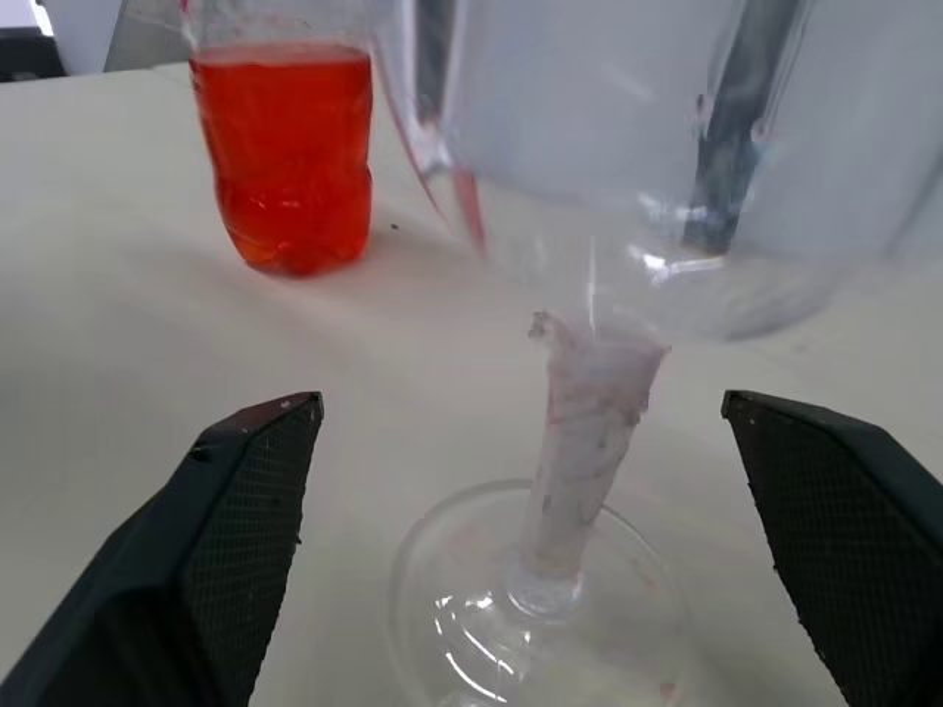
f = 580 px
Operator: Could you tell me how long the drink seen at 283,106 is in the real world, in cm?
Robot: about 8.9 cm
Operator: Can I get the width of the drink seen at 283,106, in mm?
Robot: about 61 mm
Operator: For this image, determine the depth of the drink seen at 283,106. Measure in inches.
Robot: about 8.4 in
